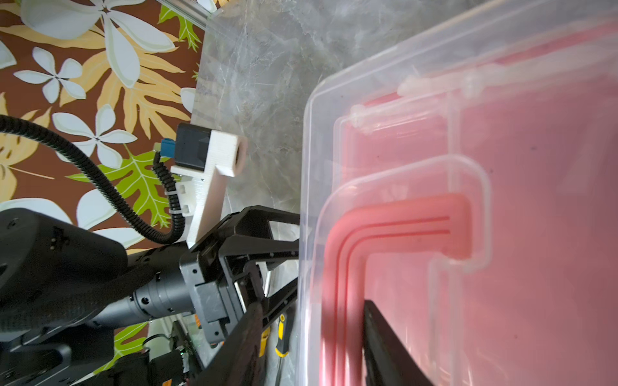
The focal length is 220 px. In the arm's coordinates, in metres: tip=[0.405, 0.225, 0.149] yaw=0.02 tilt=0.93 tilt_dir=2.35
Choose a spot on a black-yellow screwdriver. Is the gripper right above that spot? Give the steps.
Black-yellow screwdriver: pixel (282, 327)
Going straight down, the gripper lands at: (410, 270)
Error right in the image ≈ -0.164 m
Error up in the image ≈ -0.085 m
Image right, in the arm's axes = (cos(yaw), sin(yaw)) = (cos(0.02), sin(0.02)) = (1.000, 0.020)
Image up, in the arm's axes = (-sin(yaw), cos(yaw)) = (-0.020, 1.000)
Move = error right × image right + error up × image up = -0.164 × (1.000, 0.020) + (-0.085) × (-0.020, 1.000) = (-0.162, -0.088) m
New position = tip + move = (0.405, 0.225) + (-0.162, -0.088) = (0.243, 0.137) m
Length of the move = √((-0.162)² + (-0.088)²) = 0.184 m
Lined up (within 0.02 m)? 0.184 ≥ 0.02, so no
